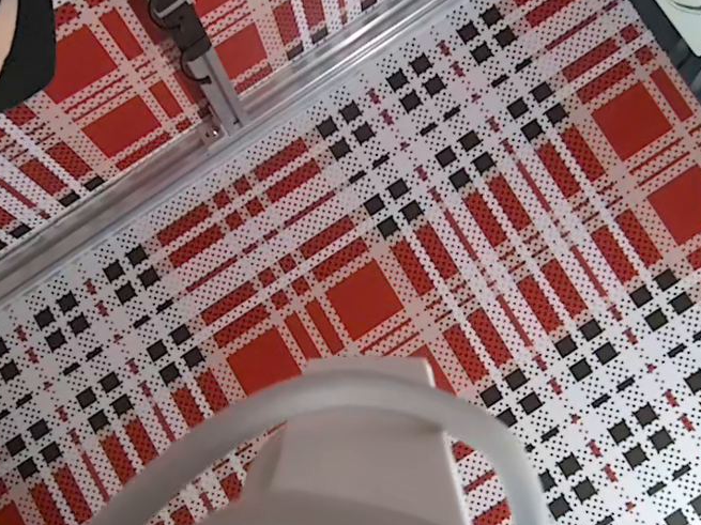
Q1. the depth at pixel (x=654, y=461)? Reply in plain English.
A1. The distance from the camera to pixel (x=654, y=461) is 0.786 m.

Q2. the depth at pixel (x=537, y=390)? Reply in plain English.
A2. The distance from the camera to pixel (x=537, y=390) is 0.820 m.

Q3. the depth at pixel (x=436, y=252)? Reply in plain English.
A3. The distance from the camera to pixel (x=436, y=252) is 0.874 m.

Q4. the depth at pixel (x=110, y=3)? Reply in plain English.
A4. The distance from the camera to pixel (x=110, y=3) is 0.690 m.

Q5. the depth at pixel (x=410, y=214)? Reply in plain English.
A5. The distance from the camera to pixel (x=410, y=214) is 0.889 m.

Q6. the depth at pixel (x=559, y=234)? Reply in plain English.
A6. The distance from the camera to pixel (x=559, y=234) is 0.864 m.

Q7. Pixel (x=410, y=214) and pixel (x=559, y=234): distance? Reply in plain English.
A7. Pixel (x=559, y=234) lies at a distance from pixel (x=410, y=214) of about 0.177 m.

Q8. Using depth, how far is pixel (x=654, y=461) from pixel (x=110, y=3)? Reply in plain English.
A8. The 3D distance between pixel (x=654, y=461) and pixel (x=110, y=3) comes to 0.703 m.

